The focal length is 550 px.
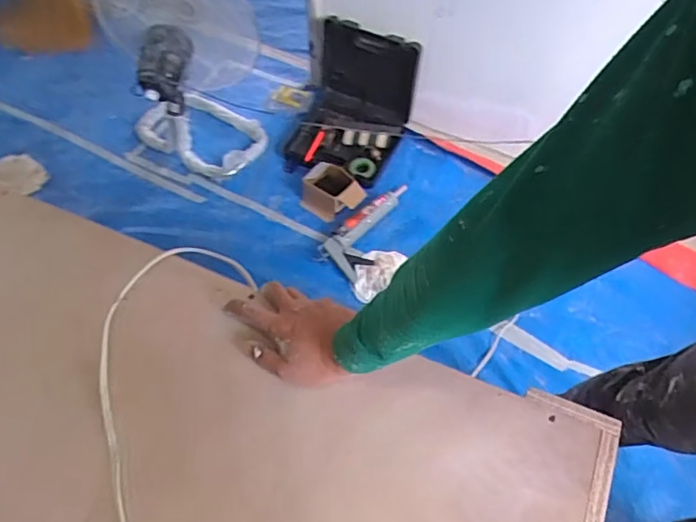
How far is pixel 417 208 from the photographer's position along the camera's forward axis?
5.592ft

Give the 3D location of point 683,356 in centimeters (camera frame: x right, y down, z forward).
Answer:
(47.1, 13.5, 74.7)

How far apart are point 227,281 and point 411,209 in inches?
42.34

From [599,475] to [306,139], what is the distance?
4.906 feet

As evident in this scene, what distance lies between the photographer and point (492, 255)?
0.384 metres

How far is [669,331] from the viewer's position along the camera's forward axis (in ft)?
4.491

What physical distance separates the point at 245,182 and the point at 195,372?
1.220 meters

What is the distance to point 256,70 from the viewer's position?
218.2cm

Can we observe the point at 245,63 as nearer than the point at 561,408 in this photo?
No

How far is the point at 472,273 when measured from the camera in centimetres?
40.2

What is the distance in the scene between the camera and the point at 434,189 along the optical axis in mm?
1761

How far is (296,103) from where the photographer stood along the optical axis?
2.040 m

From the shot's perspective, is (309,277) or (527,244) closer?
(527,244)

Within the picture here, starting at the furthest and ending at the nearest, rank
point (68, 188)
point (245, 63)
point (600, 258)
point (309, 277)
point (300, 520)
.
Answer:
1. point (245, 63)
2. point (68, 188)
3. point (309, 277)
4. point (300, 520)
5. point (600, 258)

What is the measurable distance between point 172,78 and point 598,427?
1.376m

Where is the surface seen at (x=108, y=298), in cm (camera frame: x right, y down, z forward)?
(-28.7, 4.5, 68.3)

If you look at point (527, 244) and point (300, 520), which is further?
point (300, 520)

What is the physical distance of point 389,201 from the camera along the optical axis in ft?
5.552

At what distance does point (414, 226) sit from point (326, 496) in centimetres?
119.8

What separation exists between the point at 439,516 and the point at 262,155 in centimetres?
153.4

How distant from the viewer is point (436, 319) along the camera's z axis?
452 mm

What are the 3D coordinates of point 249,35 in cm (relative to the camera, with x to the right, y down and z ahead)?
(-38.1, -88.0, 218.1)

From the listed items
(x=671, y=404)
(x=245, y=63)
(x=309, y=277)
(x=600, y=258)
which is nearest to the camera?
(x=600, y=258)
